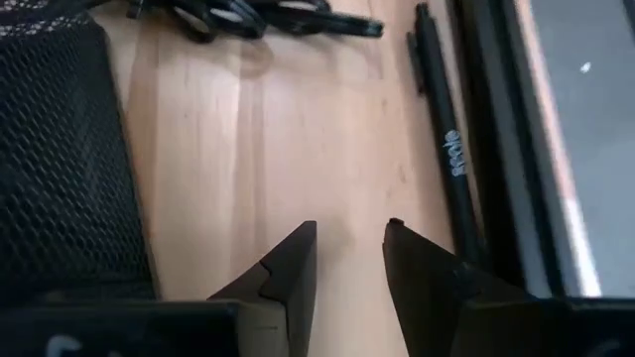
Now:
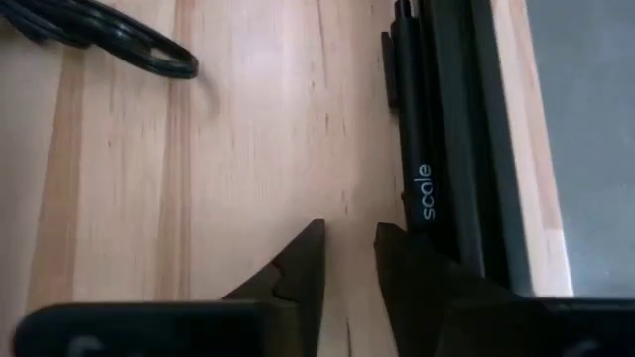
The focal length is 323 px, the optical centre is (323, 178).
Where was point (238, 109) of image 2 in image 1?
[313, 111]
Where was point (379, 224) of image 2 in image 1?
on the gripper
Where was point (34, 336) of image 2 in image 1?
on the gripper
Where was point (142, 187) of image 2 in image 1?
[226, 173]
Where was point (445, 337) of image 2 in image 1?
on the gripper
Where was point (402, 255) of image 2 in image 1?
on the gripper
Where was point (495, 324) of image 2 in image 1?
on the gripper
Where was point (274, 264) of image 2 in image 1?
on the gripper
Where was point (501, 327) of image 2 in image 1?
on the gripper
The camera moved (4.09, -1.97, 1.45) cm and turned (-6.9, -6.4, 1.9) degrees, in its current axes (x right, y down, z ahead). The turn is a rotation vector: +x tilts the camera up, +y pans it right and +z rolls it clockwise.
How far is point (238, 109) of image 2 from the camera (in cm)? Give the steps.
Match in image 1: (313, 111)
Lens distortion: small
With the camera's turn undone = (313, 111) rotated by (6.9, 6.4, -1.9) degrees = (346, 69)
Parallax in x = 346 - 238 = 108 px
Pixels from centre = 346 - 323 = 23 px
Depth = (focal length · move right - pixels from centre · move ahead) / parallax = (323 · 4.09 - 23 · 1.45) / 108 = (1321.07 - 33.35) / 108 = 1287.72 / 108 = 11.9 cm
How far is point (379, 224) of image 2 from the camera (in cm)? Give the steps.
Match in image 1: it moves with the camera, so can't triangulate
Estimated depth ≈ 10.2 cm
